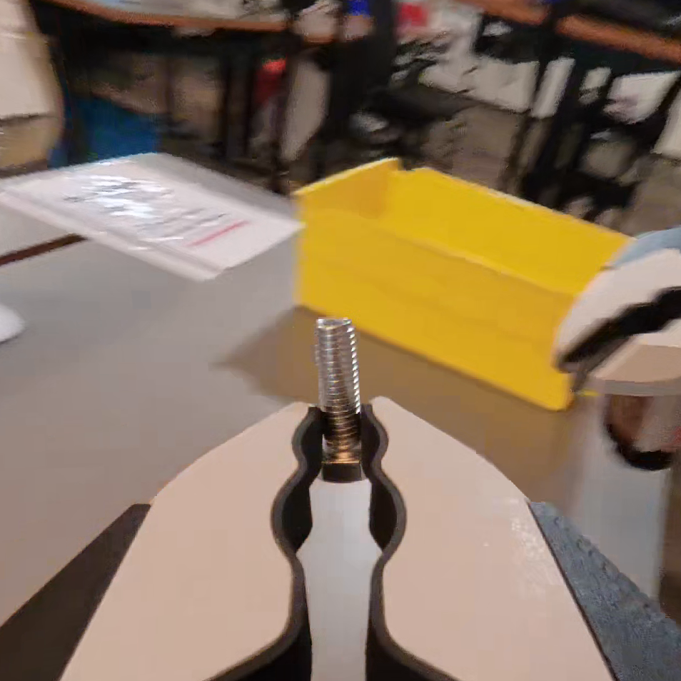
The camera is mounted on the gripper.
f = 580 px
What depth would a depth sensor at the camera report for the spot at (583, 627) in mm? Tell me briefly.
Estimated at 67 mm.
What depth would a depth sensor at the camera report for the spot at (606, 176) in mm? Tell me briefly.
Estimated at 2823 mm.
What depth would a depth sensor at the camera report for the spot at (597, 470) in mm? Tell me briefly.
Estimated at 430 mm.
What depth would a depth sensor at the camera report for the spot at (438, 661) in mm? Tell me briefly.
Estimated at 63 mm.
